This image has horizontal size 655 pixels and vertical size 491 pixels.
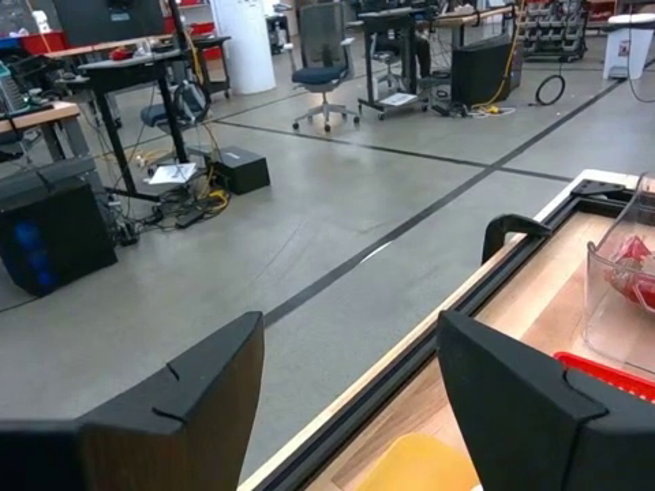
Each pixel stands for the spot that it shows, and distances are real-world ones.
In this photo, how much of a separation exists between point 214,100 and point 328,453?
609.9 cm

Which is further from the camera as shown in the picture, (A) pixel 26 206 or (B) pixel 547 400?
(A) pixel 26 206

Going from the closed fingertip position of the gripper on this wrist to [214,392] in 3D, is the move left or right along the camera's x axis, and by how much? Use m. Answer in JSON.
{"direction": "left", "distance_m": 0.024}

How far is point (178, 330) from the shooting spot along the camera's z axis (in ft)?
6.103

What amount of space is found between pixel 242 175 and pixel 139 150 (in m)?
1.207

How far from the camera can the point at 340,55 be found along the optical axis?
3.892 m

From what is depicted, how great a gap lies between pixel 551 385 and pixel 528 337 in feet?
1.402

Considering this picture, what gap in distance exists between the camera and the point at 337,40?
12.636 feet

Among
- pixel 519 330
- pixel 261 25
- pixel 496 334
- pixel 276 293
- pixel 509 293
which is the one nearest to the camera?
pixel 496 334

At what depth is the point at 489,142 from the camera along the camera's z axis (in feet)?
11.584

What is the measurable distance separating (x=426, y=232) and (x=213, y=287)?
3.735 feet

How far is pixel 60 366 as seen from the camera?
1732 millimetres

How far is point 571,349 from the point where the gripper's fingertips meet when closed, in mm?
405

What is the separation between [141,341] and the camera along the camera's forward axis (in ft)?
5.975

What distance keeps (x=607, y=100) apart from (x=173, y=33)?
3867 millimetres

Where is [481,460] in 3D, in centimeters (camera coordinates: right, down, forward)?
(3.0, 4.2, 8.5)

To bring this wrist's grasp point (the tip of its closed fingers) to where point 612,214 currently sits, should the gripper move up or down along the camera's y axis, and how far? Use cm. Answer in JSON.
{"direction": "up", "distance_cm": 6.5}

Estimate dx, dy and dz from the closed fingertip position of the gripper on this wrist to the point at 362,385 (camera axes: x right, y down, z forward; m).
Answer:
(0.024, 0.106, 0.289)

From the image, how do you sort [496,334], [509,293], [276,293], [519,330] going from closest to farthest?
[496,334], [519,330], [509,293], [276,293]

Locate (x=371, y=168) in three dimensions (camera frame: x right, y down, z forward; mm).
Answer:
(324, -569, 3288)

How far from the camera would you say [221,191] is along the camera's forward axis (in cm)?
310.3

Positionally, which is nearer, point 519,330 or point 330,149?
point 519,330

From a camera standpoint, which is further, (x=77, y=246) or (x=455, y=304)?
(x=77, y=246)

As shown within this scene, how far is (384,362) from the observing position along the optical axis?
0.424m

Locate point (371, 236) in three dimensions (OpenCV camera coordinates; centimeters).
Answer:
(23.7, -4.8, 240.3)

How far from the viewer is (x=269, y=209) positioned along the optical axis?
2847 mm

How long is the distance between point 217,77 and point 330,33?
280.5 cm
